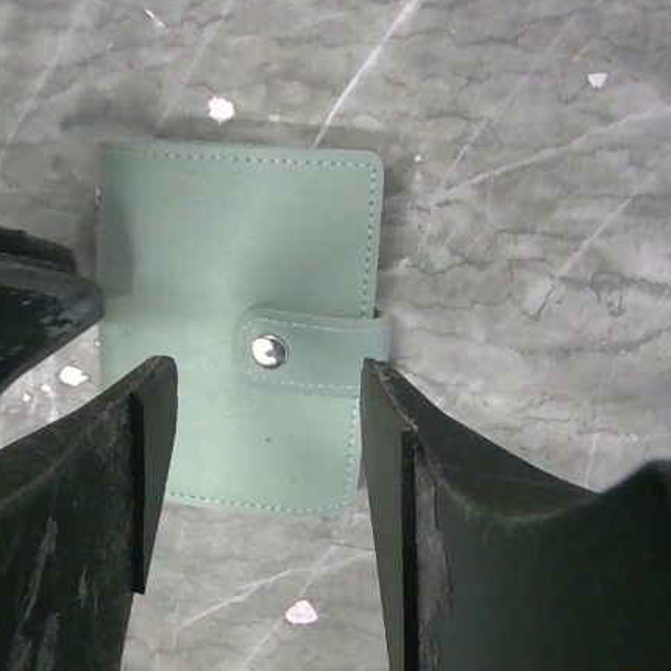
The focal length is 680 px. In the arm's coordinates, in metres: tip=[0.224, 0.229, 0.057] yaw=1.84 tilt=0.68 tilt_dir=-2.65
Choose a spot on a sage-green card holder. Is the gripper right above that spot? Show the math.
Sage-green card holder: at (237, 225)
Going straight down, the gripper lands at: (296, 332)
Gap right in the picture ≈ -0.017 m
Gap up in the picture ≈ 0.029 m
Picture right, in the arm's axes = (cos(yaw), sin(yaw)) = (cos(1.84), sin(1.84)) = (-0.266, 0.964)
Picture up, in the arm's axes = (-sin(yaw), cos(yaw)) = (-0.964, -0.266)
Move = gap right × picture right + gap up × picture up = -0.017 × (-0.266, 0.964) + 0.029 × (-0.964, -0.266) = (-0.023, -0.024) m
Target = tip + move = (0.224, 0.229) + (-0.023, -0.024) = (0.201, 0.205) m
Distance to move = √((-0.023)² + (-0.024)²) = 0.033 m
Lined up (within 0.02 m)? 0.033 ≥ 0.02, so no
